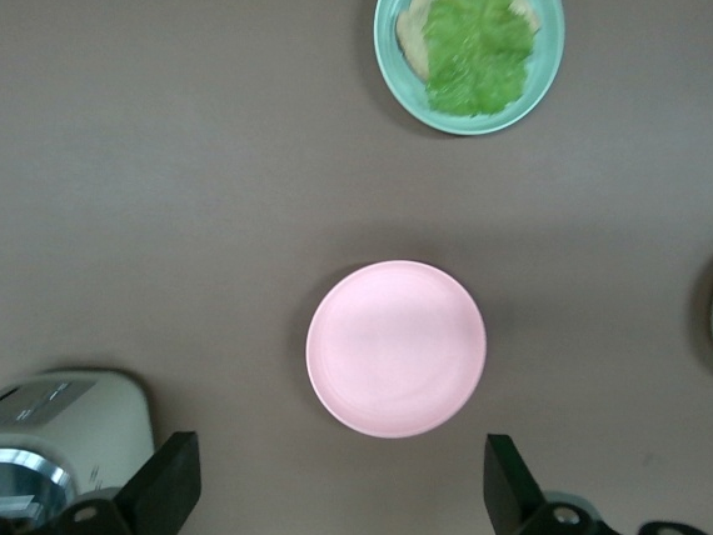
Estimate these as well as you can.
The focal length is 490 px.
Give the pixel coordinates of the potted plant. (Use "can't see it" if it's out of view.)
can't see it
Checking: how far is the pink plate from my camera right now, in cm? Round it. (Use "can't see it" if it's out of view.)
The camera is separated from the pink plate by 55cm.
